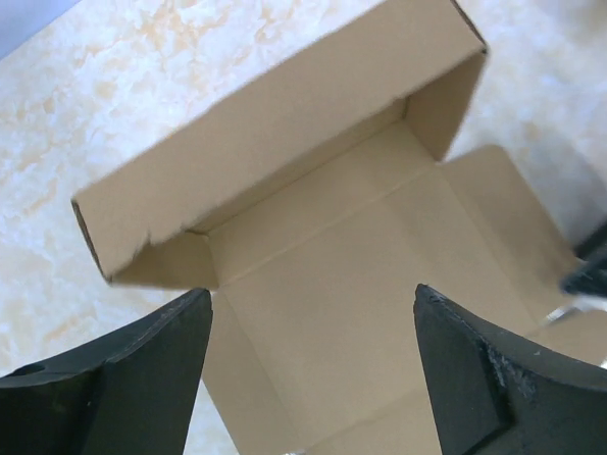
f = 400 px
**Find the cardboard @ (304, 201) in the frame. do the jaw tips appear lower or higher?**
Lower

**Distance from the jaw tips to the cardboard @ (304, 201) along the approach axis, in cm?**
Approximately 21.9 cm

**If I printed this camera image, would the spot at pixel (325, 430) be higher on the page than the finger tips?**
No

